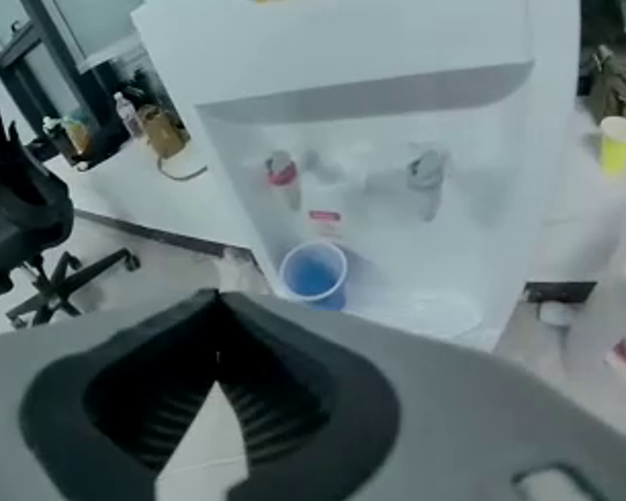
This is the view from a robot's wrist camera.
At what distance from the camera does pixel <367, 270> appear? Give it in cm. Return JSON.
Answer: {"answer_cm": 39.5}
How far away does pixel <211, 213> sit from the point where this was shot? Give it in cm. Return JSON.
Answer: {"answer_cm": 92.0}
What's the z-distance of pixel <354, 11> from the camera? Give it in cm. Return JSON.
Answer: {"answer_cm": 14.0}
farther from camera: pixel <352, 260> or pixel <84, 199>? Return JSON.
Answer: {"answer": "pixel <84, 199>"}
